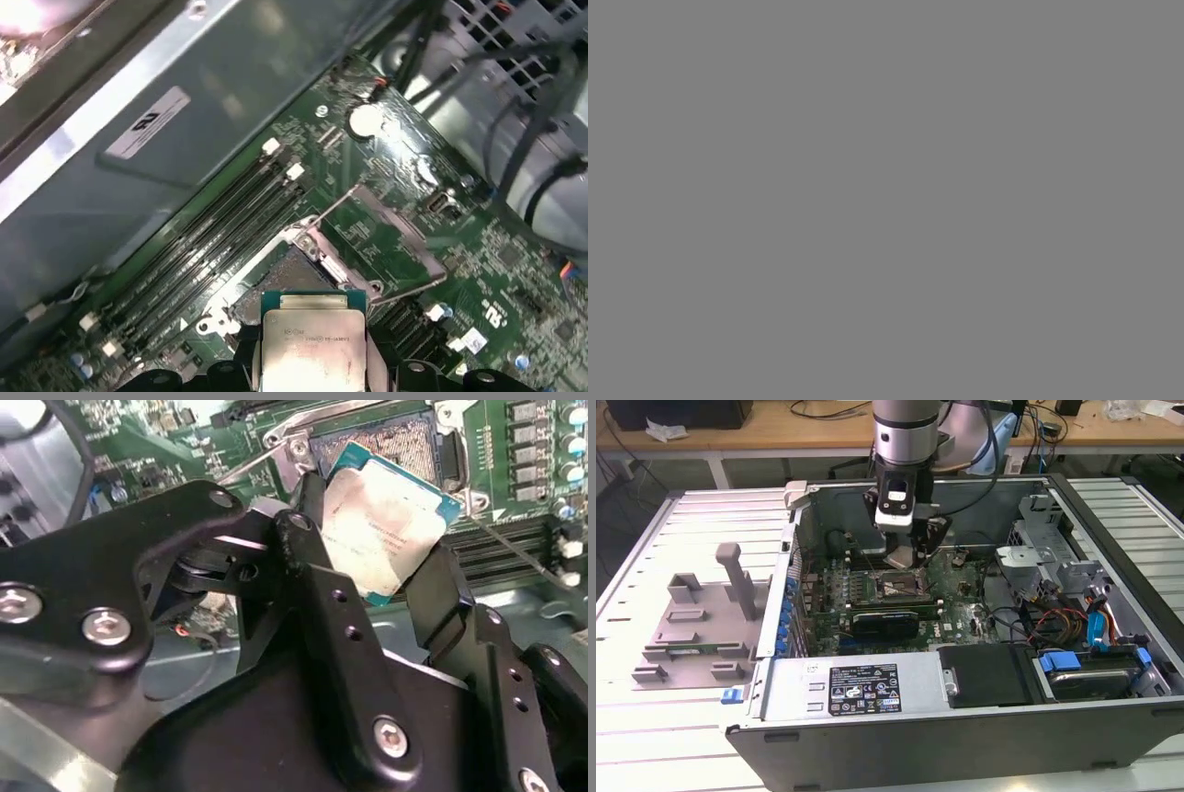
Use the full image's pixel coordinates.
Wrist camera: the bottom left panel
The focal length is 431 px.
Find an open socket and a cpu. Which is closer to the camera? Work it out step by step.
Open socket: pixel (390, 441), depth: about 20.4 cm
Cpu: pixel (377, 534), depth: about 15.0 cm
Compare the depths: 15.0 < 20.4
Answer: cpu
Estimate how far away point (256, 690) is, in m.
0.069
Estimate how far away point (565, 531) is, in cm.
21.4
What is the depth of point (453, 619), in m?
0.129
